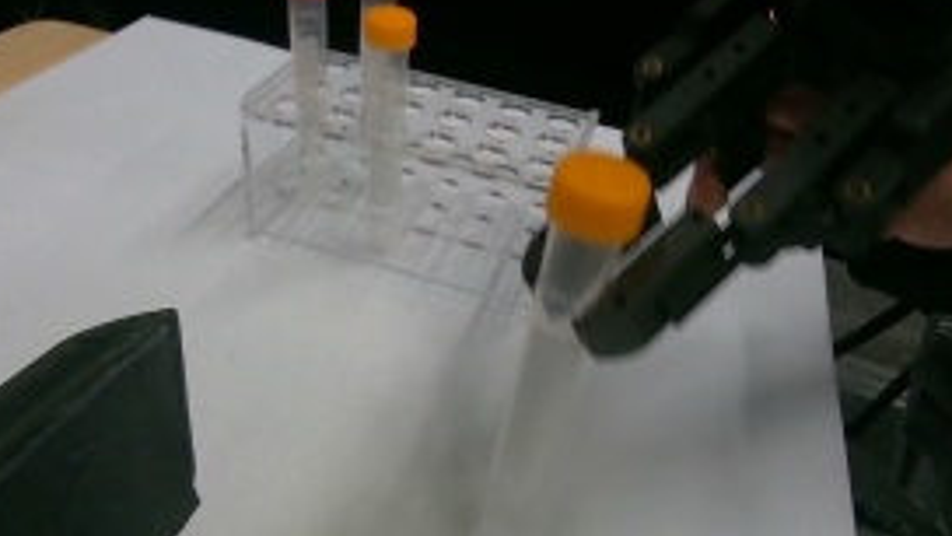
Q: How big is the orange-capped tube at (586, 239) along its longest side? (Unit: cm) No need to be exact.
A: Estimated 4 cm.
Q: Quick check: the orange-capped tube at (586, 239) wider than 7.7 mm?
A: Yep.
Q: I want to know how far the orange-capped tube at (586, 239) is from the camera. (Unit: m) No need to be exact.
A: 0.16 m, roughly.
